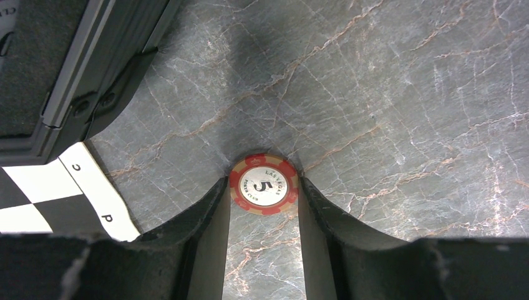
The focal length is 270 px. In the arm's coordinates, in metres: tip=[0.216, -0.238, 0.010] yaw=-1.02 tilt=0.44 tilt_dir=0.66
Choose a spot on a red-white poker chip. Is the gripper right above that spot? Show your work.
Red-white poker chip: pixel (263, 175)
Spot straight below the gripper: (265, 184)
Error right in the picture ≈ 0.000 m
Error up in the picture ≈ 0.005 m
Picture right, in the arm's axes = (cos(yaw), sin(yaw)) = (cos(-1.02), sin(-1.02)) = (0.523, -0.852)
Picture up, in the arm's axes = (-sin(yaw), cos(yaw)) = (0.852, 0.523)
Move = error right × picture right + error up × picture up = 0.000 × (0.523, -0.852) + 0.005 × (0.852, 0.523) = (0.004, 0.003) m
New position = tip + move = (0.216, -0.238) + (0.004, 0.003) = (0.220, -0.235) m
Distance to move = √(0.004² + 0.003²) = 0.005 m
Lined up (within 0.02 m)? 0.005 < 0.02, so yes
